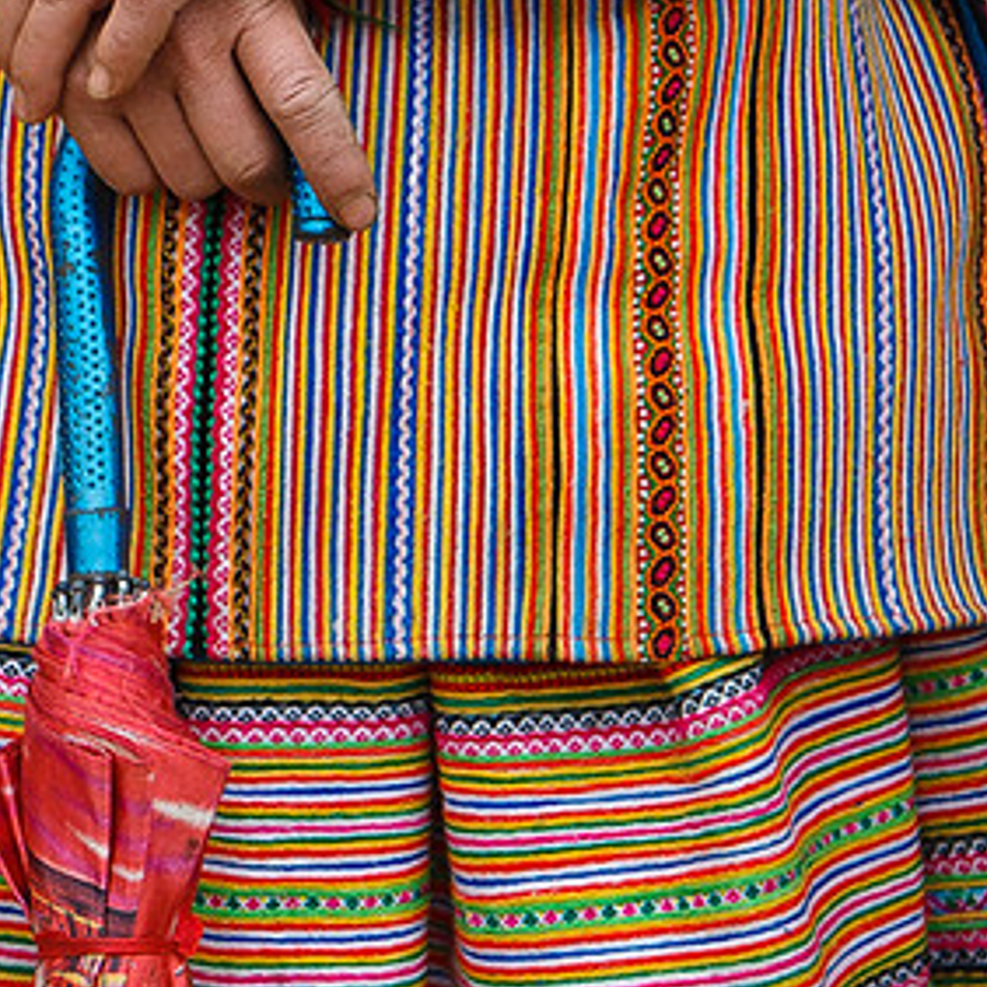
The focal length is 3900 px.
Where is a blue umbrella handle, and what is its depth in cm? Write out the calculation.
Location: (99, 358)
Opposite edges: (71, 575), (75, 141)
Size in the image = √((75 - 71)² + (575 - 141)²) = 434 px
Physical size ≈ 14.8 cm
Depth = focal length × physical size / size in the image = 3900 × 14.8 / 434 = 133.0 cm
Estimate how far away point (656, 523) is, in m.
1.336
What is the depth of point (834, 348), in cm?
137.8
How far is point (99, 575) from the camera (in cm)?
128.4
